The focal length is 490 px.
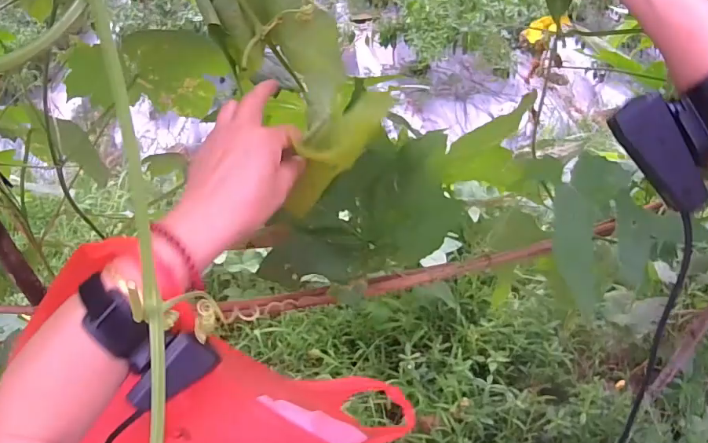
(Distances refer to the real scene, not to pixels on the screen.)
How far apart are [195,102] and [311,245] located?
31.7 cm

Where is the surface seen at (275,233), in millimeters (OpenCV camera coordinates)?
(-83, 14, 515)

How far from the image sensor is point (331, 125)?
374 mm

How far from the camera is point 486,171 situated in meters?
0.59

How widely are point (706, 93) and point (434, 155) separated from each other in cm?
33.9

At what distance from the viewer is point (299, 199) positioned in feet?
1.34

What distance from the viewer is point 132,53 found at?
0.52m

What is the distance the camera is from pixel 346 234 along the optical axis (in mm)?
559

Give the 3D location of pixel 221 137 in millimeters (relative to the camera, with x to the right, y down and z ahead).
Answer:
(-98, -60, 342)

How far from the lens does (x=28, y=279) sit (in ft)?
1.60

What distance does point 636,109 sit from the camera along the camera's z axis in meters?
0.22

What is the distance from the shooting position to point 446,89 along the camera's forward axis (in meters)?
2.73

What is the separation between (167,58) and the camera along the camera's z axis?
0.55 meters

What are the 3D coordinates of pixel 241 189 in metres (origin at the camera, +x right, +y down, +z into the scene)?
(-0.074, -0.020, 0.312)

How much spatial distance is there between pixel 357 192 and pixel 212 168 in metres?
0.25
